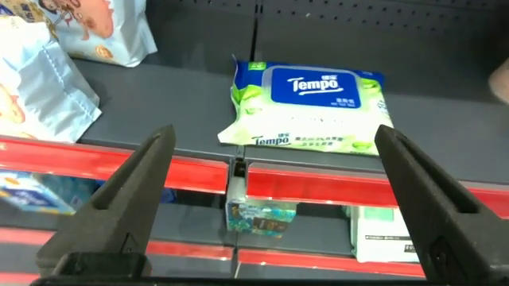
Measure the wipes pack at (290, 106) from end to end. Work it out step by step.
Real size ≈ 17.2 cm
Endpoints: (233, 102), (388, 114)
Apparent size = √((388 - 233)² + (114 - 102)²) = 155 px
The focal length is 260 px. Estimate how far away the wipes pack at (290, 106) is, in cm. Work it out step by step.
Distance from the camera = focal length · real size / apparent size = 260 · 17.2 / 155 = 28.9 cm
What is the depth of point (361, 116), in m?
0.280
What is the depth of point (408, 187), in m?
0.096
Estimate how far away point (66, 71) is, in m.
0.246
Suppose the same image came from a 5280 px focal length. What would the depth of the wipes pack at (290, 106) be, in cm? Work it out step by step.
Distance from the camera = focal length · real size / apparent size = 5280 · 17.2 / 155 = 585.9 cm
